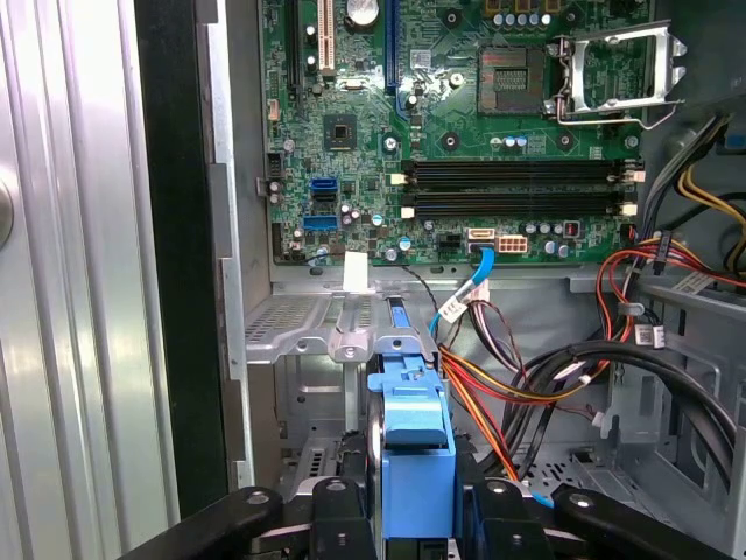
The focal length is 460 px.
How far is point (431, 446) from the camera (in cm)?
13.4
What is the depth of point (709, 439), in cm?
21.6
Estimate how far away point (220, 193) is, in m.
0.15
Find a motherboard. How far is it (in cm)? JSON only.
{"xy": [421, 148], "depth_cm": 29.6}
